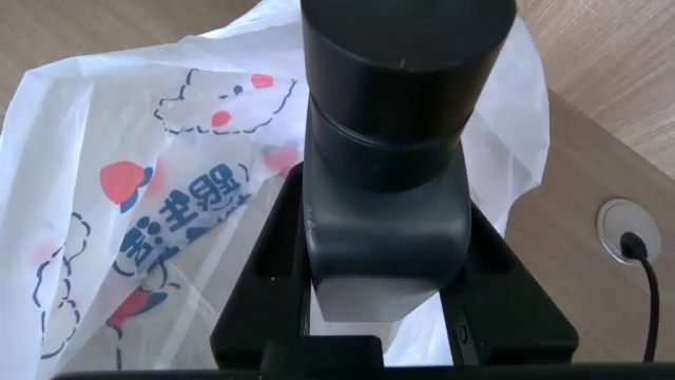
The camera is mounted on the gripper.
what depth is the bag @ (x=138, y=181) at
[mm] 197 mm
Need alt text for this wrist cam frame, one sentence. A black gripper reaches down over a printed plastic bag on a wood-grain surface.
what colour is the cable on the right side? The cable is black.
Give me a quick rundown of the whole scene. Black gripper hardware fills the middle and bottom of the view, above a thin white bag with cartoon drawings and blue lettering. The bag lies on a brownish wood-grain surface. At the right, a dark cord runs to a round pale fitting.
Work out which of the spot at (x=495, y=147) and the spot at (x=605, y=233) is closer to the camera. the spot at (x=495, y=147)
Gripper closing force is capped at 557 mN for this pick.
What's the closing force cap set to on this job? 557 mN
